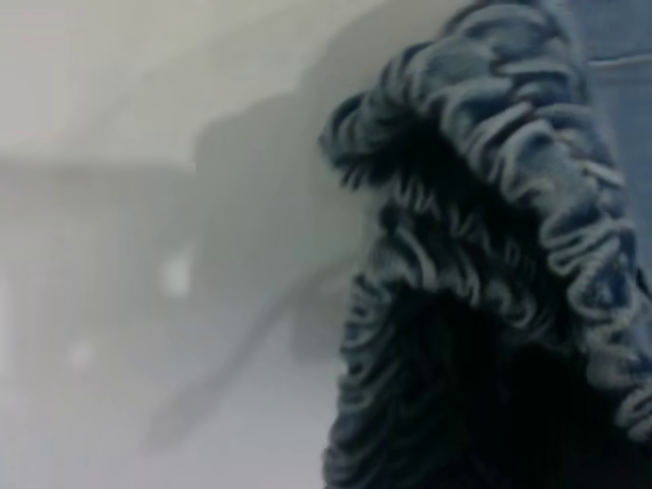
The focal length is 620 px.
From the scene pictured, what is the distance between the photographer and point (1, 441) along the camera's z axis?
0.166m

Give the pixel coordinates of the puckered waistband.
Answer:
(489, 255)
